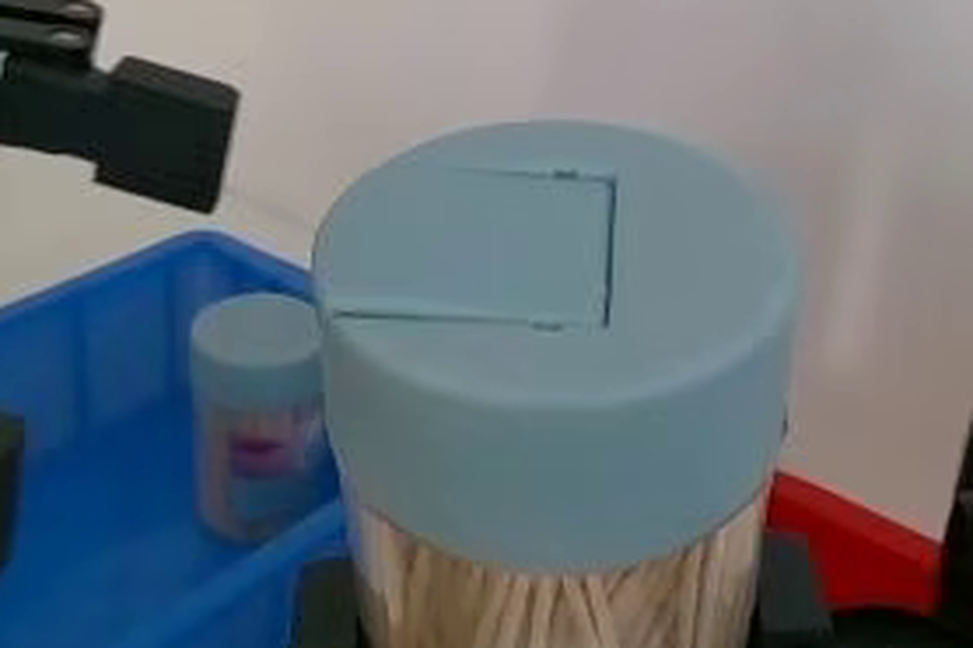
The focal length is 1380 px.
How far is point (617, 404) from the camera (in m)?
0.111
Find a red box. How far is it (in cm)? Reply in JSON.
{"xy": [873, 562], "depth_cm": 43.8}
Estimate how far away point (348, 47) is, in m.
0.670
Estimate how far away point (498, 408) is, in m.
0.111
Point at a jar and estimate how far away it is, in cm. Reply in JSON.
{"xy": [554, 299], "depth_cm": 12.1}
